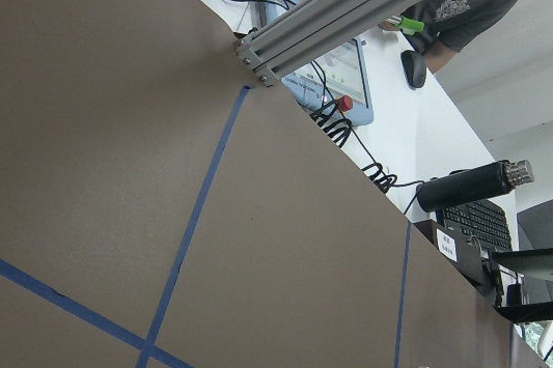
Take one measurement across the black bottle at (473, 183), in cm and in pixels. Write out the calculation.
Actual size ≈ 6.6 cm
Opposite edges: (470, 169), (478, 199)
Apparent size = √((478 - 470)² + (199 - 169)²) = 31 px
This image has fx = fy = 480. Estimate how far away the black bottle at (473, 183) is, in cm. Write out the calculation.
Distance = focal length · actual size / apparent size = 480 · 6.6 / 31 = 102.2 cm
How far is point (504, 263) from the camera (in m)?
0.96
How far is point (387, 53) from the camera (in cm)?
120.0
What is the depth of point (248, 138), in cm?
59.1
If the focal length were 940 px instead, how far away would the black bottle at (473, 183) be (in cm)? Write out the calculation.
Distance = focal length · actual size / apparent size = 940 · 6.6 / 31 = 200.1 cm
